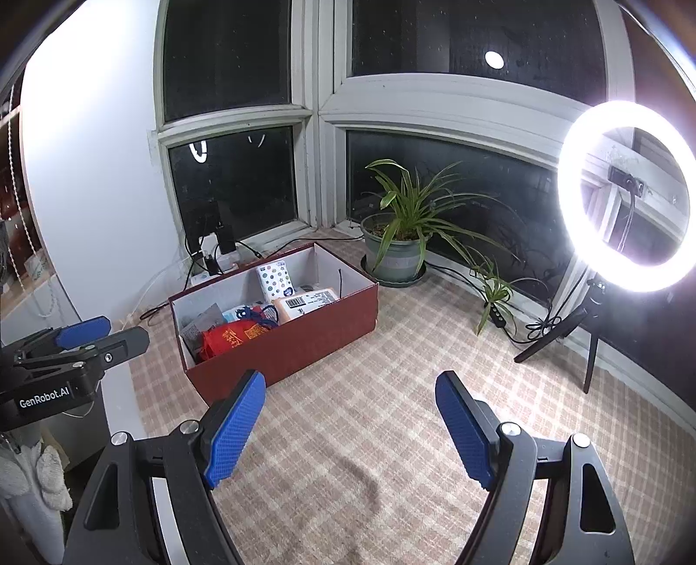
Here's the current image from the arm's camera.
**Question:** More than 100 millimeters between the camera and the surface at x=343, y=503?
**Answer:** yes

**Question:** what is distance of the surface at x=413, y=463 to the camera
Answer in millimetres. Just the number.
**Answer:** 287

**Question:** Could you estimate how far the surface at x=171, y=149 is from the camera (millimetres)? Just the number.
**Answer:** 431

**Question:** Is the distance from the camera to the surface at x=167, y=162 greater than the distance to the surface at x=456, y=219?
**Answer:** no

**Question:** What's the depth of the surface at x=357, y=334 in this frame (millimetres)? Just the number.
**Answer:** 451

